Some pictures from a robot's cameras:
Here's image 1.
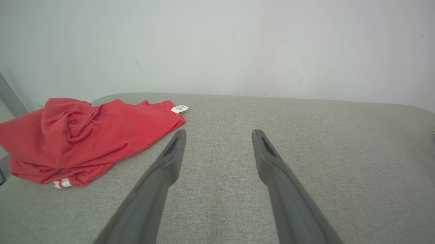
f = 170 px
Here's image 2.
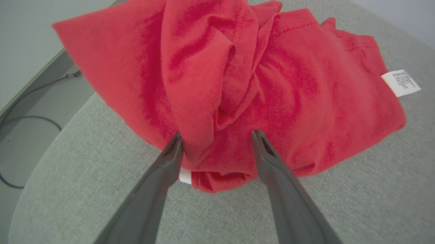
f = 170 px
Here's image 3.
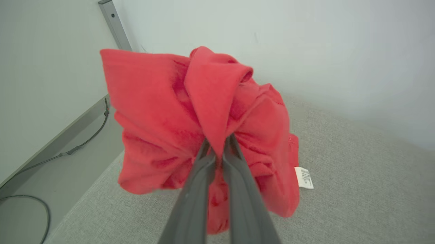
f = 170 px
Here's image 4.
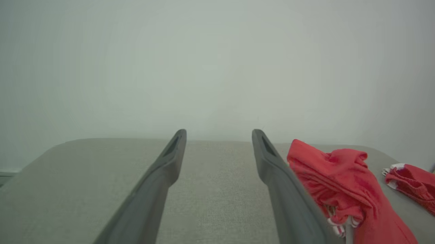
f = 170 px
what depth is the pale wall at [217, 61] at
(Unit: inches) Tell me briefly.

Depth: 21.2 inches.

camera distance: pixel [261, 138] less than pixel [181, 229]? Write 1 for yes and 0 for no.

1

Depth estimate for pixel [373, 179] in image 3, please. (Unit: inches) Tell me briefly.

Roughly 8.0 inches.

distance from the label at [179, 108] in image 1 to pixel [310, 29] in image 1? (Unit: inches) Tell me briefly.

Around 18.3 inches, point to point.

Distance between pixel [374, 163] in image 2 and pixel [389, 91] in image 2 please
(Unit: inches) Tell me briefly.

Looks like 2.5 inches.

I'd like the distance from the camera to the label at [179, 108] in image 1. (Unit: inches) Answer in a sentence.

The depth is 13.5 inches.

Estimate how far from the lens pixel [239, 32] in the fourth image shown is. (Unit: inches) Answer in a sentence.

That's 20.4 inches.

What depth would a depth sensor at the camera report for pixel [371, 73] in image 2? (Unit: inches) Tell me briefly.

Approximately 5.5 inches.

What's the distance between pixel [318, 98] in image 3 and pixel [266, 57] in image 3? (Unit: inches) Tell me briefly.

Around 6.9 inches, point to point.

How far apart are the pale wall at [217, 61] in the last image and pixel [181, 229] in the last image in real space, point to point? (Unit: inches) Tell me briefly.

Close to 18.2 inches.

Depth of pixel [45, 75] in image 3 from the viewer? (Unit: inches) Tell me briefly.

Looks like 17.2 inches.

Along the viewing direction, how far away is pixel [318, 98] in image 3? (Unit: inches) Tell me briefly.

Roughly 17.1 inches from the viewpoint.

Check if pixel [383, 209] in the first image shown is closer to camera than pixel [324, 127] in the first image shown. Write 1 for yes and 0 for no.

1

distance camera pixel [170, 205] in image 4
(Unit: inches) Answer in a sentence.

Pixel [170, 205] in image 4 sits about 10.2 inches away.

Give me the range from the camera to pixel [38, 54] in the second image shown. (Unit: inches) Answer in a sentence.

That's 16.6 inches.

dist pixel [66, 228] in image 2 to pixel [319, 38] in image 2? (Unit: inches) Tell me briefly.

Straight line: 10.0 inches.

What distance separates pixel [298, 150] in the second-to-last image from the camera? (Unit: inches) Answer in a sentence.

It's about 9.1 inches away.

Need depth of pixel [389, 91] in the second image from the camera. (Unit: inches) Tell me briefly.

About 5.3 inches.

